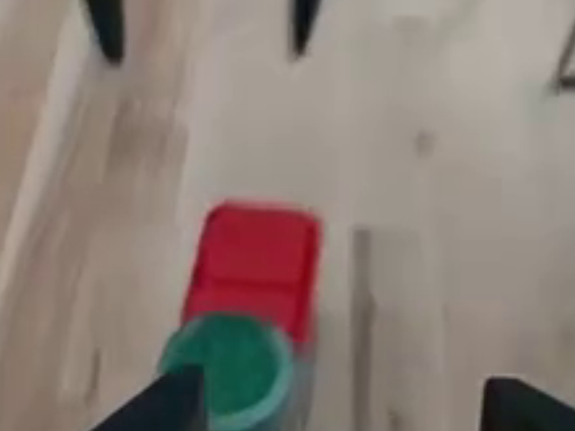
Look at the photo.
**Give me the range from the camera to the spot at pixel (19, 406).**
15.0 in.

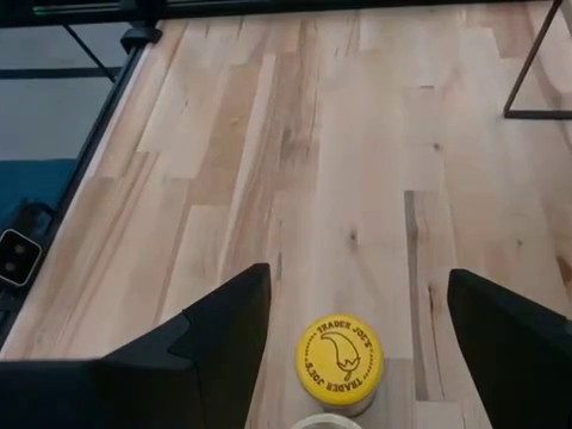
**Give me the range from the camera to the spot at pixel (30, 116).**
70.6 in.

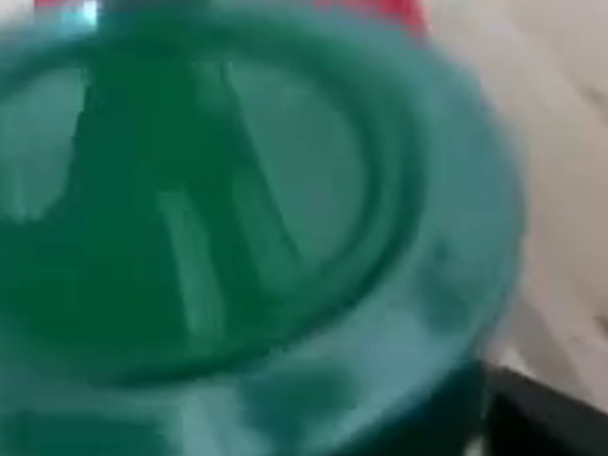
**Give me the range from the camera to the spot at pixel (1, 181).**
2.6 in.

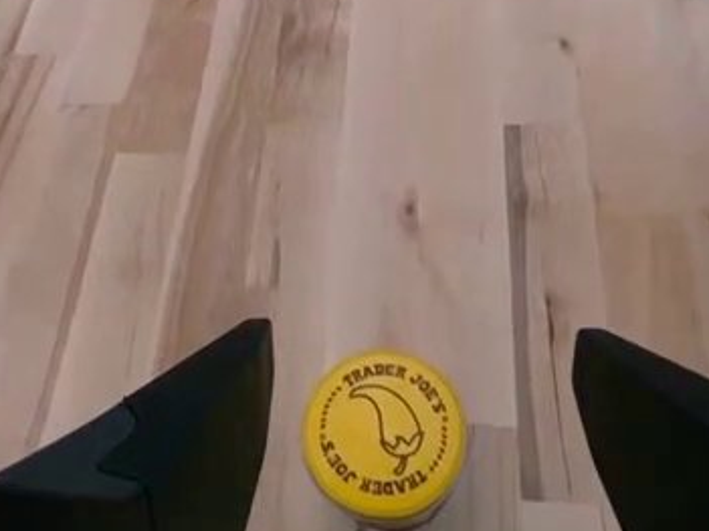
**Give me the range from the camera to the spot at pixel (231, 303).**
13.1 in.

